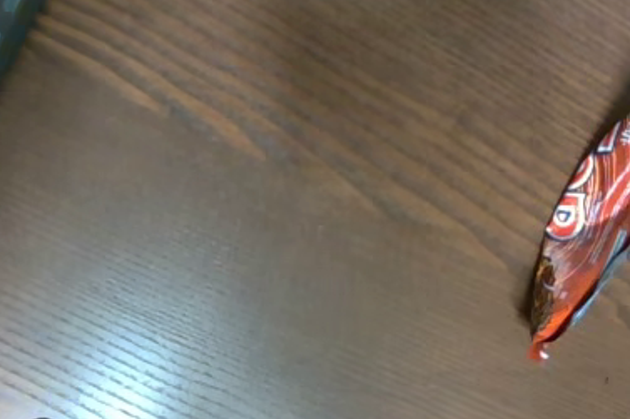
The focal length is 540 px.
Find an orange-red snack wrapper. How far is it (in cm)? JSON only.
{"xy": [617, 199], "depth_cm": 31.4}
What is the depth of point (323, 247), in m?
0.319
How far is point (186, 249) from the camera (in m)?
0.310
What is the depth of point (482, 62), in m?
0.321
